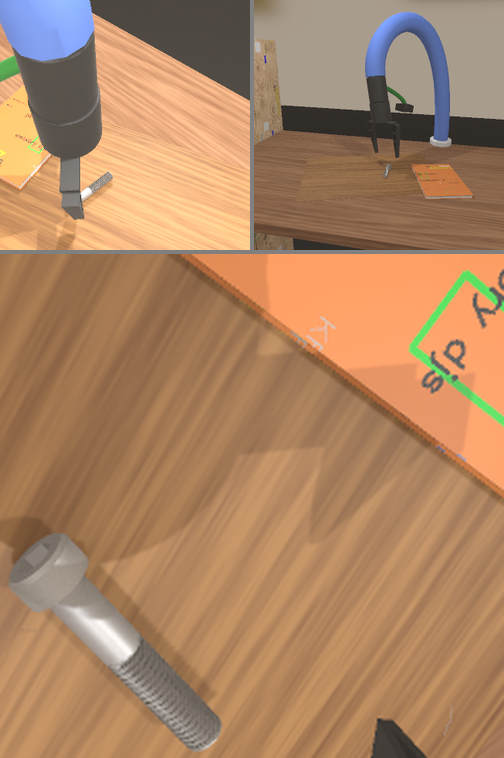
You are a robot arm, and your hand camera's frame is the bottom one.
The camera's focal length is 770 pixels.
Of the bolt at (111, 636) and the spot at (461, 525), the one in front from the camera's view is the bolt at (111, 636).
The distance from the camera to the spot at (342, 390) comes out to 20.2 centimetres.
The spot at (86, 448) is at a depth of 18.3 centimetres.
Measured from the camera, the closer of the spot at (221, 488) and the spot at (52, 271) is the spot at (52, 271).
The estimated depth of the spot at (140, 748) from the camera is 21.4 centimetres.
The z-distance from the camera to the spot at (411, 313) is 19.0 centimetres.
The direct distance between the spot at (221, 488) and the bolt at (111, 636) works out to 4.7 centimetres.
